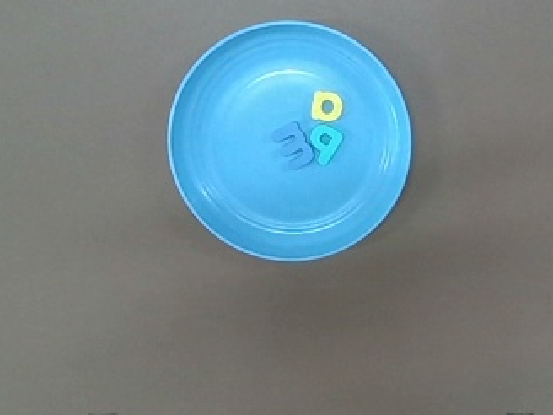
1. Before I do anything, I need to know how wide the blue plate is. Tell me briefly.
About 19.5cm across.
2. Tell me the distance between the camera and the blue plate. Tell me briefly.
Close to 54.4cm.
